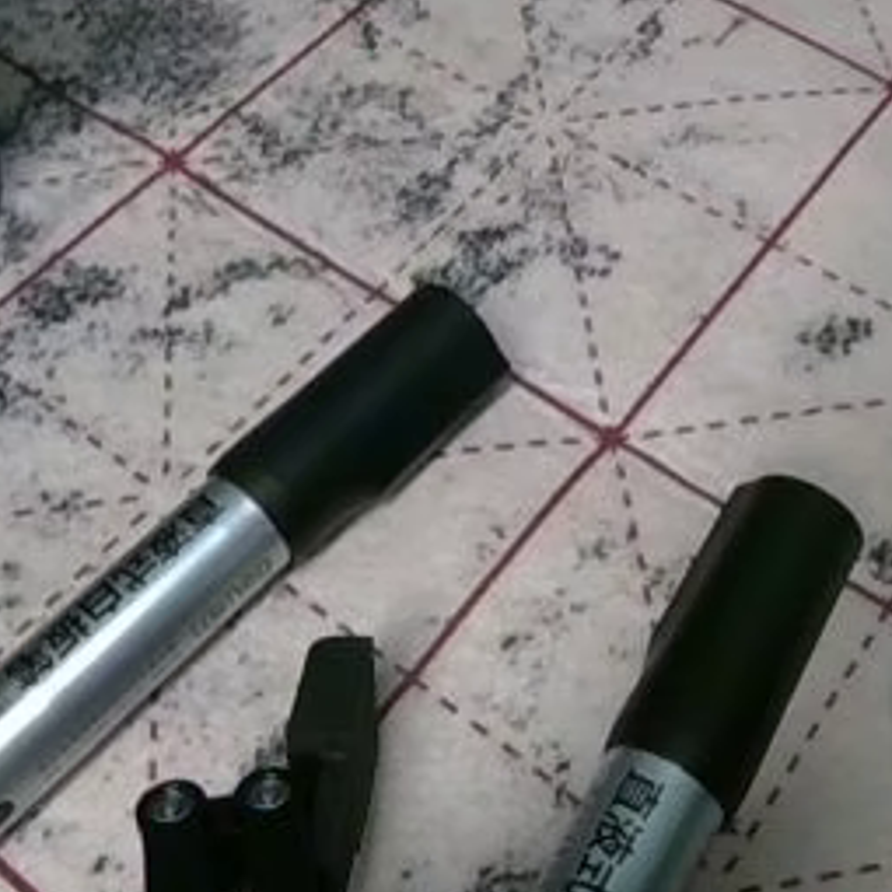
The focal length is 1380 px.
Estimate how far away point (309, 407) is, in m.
0.205
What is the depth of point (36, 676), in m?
0.178
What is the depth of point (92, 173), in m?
0.256
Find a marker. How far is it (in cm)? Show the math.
Pixel: (344, 439)
Opposite edges: (17, 652), (96, 740)
Apparent span = sqrt((96 - 17)**2 + (740 - 652)**2) = 118 px
Actual span ~ 1.6 cm
Depth = focal length * actual span / apparent span = 1380 * 1.6 / 118 = 18.7 cm
